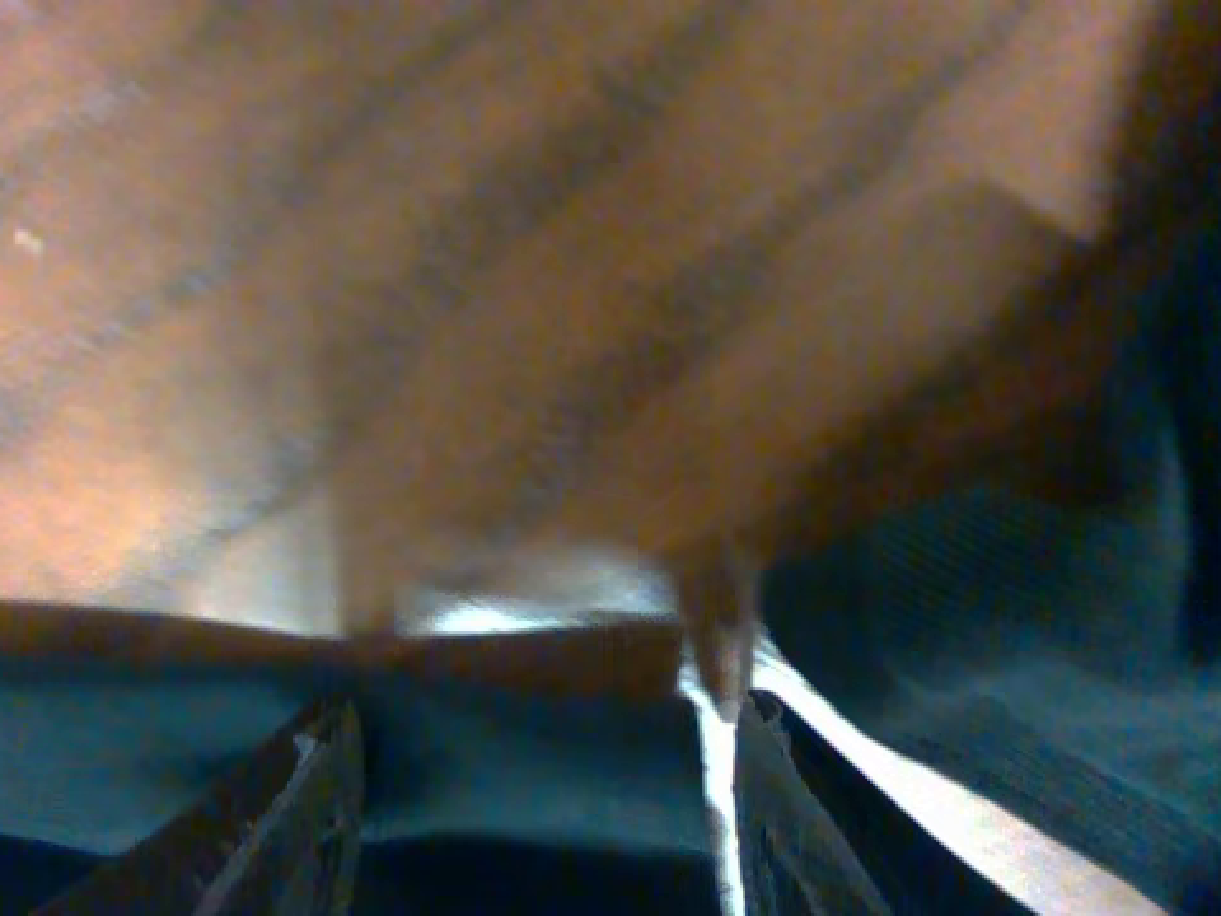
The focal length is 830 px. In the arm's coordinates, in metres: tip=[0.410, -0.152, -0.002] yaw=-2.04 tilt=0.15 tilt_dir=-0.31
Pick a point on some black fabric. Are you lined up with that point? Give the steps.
Black fabric: pixel (1107, 657)
Going straight down, the gripper lands at: (549, 726)
Gap right in the picture ~ 0.050 m
Gap up in the picture ~ 0.022 m
Picture right, in the arm's axes = (cos(yaw), sin(yaw)) = (cos(-2.04), sin(-2.04)) = (-0.452, -0.892)
Picture up, in the arm's axes = (-sin(yaw), cos(yaw)) = (0.892, -0.452)
Move = gap right * picture right + gap up * picture up = 0.050 * (-0.452, -0.892) + 0.022 * (0.892, -0.452) = (-0.003, -0.055) m
Goal = tip + move = (0.410, -0.152) + (-0.003, -0.055) = (0.407, -0.207) m
Length of the move = sqrt((-0.003)**2 + (-0.055)**2) = 0.055 m
Lined up (within 0.02 m)? 0.055 >= 0.02, so no
